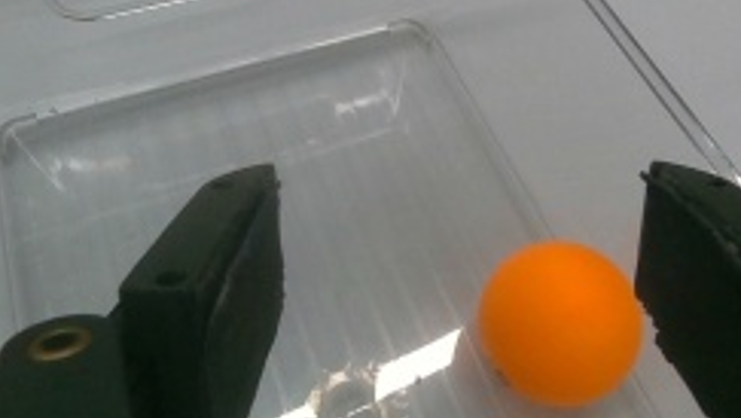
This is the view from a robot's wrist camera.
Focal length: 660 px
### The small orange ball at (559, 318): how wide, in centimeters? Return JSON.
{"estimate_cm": 4.0}

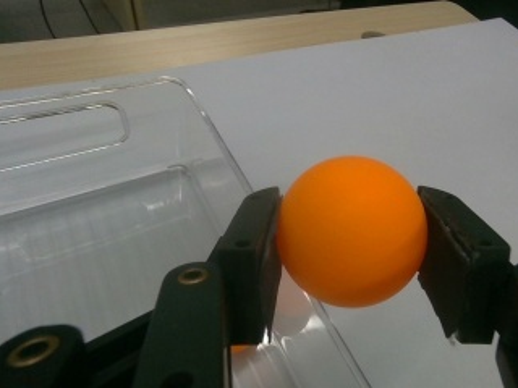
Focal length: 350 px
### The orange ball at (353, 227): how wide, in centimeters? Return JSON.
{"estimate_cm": 3.4}

